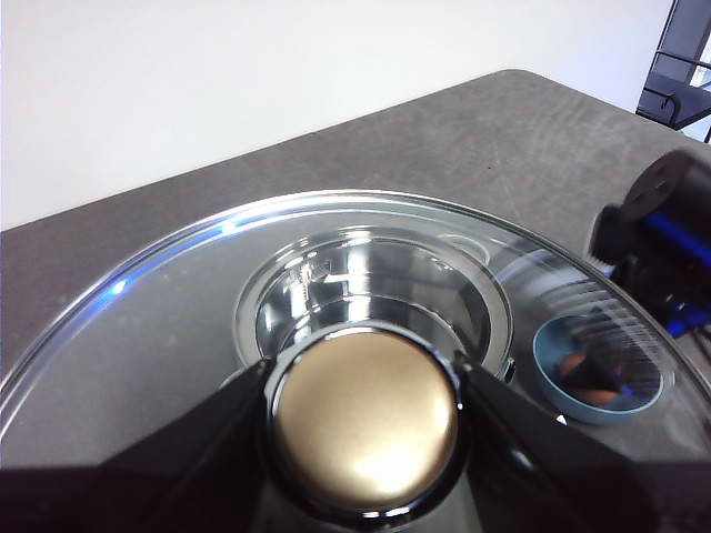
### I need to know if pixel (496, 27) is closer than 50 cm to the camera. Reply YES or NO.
NO.

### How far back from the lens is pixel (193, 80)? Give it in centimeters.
79.5 cm.

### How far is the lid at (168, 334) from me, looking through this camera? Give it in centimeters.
21.3 cm.

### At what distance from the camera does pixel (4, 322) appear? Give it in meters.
0.622 m.

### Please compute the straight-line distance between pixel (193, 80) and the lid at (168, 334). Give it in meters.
0.690 m.

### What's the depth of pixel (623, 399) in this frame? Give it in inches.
18.6 in.

